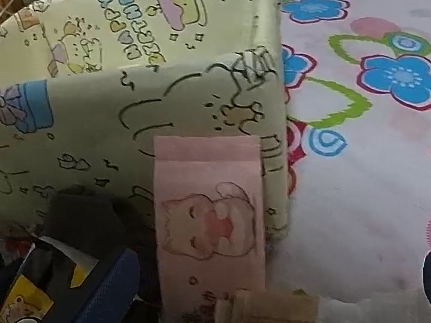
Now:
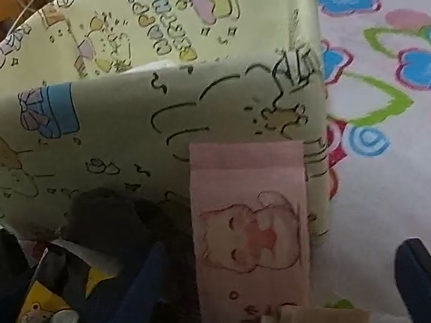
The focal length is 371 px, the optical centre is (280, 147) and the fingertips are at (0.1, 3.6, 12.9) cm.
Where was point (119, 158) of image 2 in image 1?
[89, 153]
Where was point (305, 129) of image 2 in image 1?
[261, 126]
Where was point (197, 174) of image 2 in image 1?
[160, 165]
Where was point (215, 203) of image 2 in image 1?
[176, 192]
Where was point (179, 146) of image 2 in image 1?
[145, 141]
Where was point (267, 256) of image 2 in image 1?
[224, 244]
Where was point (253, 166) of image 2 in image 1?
[212, 158]
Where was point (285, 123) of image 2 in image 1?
[243, 119]
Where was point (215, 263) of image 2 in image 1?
[175, 250]
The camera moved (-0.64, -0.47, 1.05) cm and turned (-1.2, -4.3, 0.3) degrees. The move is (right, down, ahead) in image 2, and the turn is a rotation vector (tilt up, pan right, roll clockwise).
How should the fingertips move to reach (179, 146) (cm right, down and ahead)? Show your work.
In image 1: (145, 141)
Lens distortion: small
Corrected for the turn = (145, 141) rotated by (1.2, 4.3, -0.3) degrees = (176, 134)
Parallax in y = 134 − 146 = -12 px
Pixels from centre = 134 − 147 = -13 px
Depth = (focal length × move down − pixels from centre × move ahead) / parallax = (371 × (-0.47) − (-13) × 1.05) / (-12) = (-174.37 − (-13.65)) / (-12) = -160.72 / (-12) = 13.4 cm
Right of the camera = (x − centre x) × depth / focal length = (179 − 280) × 13.4 / 371 = -3.6 cm
Down from the camera = (y − centre y) × depth / focal length = (146 − 147) × 13.4 / 371 = 0.0 cm
Offset = (right, down, depth) − fingertips = (-3.6, 0.0, 13.4) − (0.1, 3.6, 12.9) = (-3.7, -3.6, 0.5) cm
Between the fingers? no
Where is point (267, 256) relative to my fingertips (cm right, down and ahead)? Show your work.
In image 1: (224, 244)
Lens distortion: small
Corrected for the turn = (224, 244) rotated by (1.2, 4.3, -0.3) degrees = (253, 235)
Parallax in y = 235 − 256 = -21 px
Pixels from centre = 235 − 147 = 88 px
Depth = (focal length × move down − pixels from centre × move ahead) / parallax = (371 × (-0.47) − 88 × 1.05) / (-21) = (-174.37 − 92.4) / (-21) = -266.77 / (-21) = 12.7 cm
Right of the camera = (x − centre x) × depth / focal length = (267 − 280) × 12.7 / 371 = -0.4 cm
Down from the camera = (y − centre y) × depth / focal length = (256 − 147) × 12.7 / 371 = 3.7 cm
Offset = (right, down, depth) − fingertips = (-0.4, 3.7, 12.7) − (0.1, 3.6, 12.9) = (-0.5, 0.1, -0.2) cm
Between the fingers? yes
